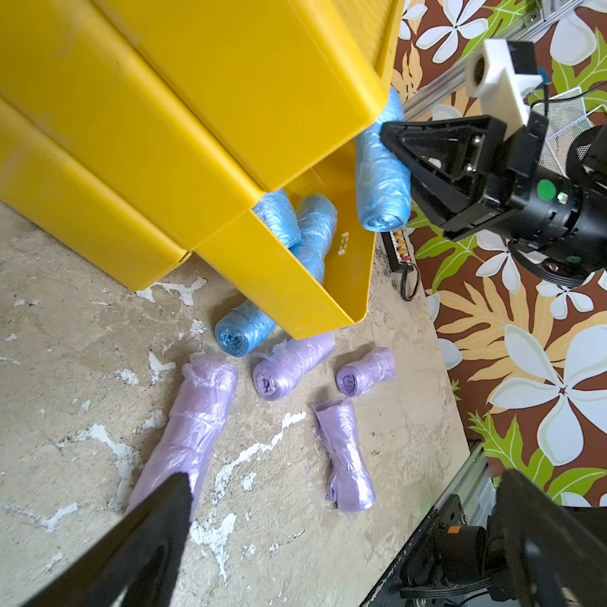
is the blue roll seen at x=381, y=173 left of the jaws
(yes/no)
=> no
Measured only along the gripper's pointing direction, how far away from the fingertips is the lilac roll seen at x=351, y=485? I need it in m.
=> 0.165 m
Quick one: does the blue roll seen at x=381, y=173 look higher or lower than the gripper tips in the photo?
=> higher
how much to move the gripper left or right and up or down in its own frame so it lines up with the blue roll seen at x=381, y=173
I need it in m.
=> right: 0.023 m; up: 0.052 m
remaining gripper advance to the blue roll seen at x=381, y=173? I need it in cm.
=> 19.7 cm
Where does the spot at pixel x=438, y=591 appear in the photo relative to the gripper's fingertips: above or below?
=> below
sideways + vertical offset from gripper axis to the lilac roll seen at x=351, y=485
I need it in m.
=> right: 0.002 m; down: 0.226 m
